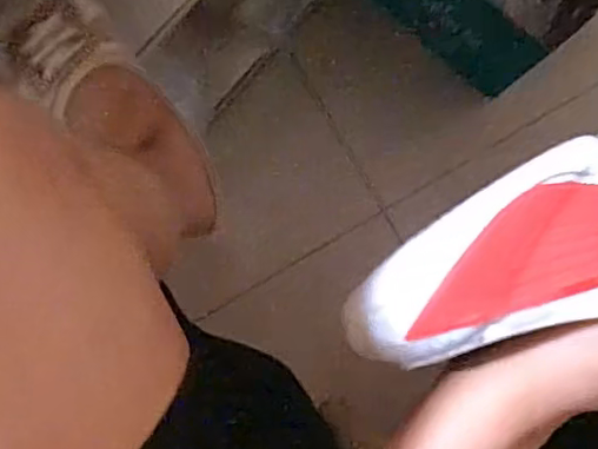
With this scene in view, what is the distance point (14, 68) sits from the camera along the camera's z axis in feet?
1.861

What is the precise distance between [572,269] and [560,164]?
0.037 m

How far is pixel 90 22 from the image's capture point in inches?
22.48

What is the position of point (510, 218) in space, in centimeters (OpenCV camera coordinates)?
(7.3, -0.2, 26.1)

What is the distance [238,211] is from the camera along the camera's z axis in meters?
1.039

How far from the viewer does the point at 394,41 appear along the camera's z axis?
1.074m

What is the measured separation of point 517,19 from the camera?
3.502 ft

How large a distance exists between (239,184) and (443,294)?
0.788 metres

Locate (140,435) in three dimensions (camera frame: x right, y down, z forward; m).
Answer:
(-0.055, 0.073, 0.247)

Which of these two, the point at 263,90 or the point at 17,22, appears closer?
the point at 17,22

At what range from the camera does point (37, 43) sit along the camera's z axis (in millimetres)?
561

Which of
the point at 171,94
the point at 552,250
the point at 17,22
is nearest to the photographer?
the point at 552,250

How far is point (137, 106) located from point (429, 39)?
62.6 cm

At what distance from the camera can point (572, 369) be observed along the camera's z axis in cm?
27.6

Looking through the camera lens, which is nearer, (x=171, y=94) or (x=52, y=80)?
(x=52, y=80)

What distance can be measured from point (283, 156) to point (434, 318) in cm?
81.1

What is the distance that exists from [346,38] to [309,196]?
0.757ft

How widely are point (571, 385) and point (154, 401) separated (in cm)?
15.4

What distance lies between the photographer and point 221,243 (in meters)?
1.024

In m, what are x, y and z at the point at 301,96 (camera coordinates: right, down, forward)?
(0.002, -0.183, 1.060)

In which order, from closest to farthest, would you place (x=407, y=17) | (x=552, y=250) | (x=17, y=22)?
1. (x=552, y=250)
2. (x=17, y=22)
3. (x=407, y=17)

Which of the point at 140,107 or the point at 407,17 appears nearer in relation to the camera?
the point at 140,107

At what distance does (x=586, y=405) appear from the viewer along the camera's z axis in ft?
0.912
